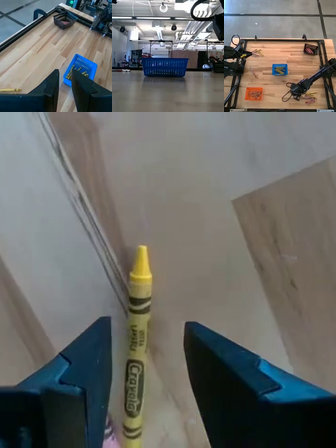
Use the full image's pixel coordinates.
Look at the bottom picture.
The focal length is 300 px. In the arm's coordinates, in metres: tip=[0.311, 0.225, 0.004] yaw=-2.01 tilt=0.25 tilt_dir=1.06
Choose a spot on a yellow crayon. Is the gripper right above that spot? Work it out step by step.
Yellow crayon: pixel (135, 344)
Spot straight below the gripper: (159, 318)
Error right in the picture ~ -0.008 m
Error up in the picture ~ -0.011 m
Picture right, in the arm's axes = (cos(yaw), sin(yaw)) = (cos(-2.01), sin(-2.01)) = (-0.425, -0.905)
Picture up, in the arm's axes = (-sin(yaw), cos(yaw)) = (0.905, -0.425)
Move = error right * picture right + error up * picture up = -0.008 * (-0.425, -0.905) + (-0.011) * (0.905, -0.425) = (-0.007, 0.012) m
Target = tip + move = (0.311, 0.225) + (-0.007, 0.012) = (0.304, 0.237) m
Distance to move = sqrt((-0.007)**2 + 0.012**2) = 0.014 m
Lined up (within 0.02 m)? 0.014 < 0.02, so yes
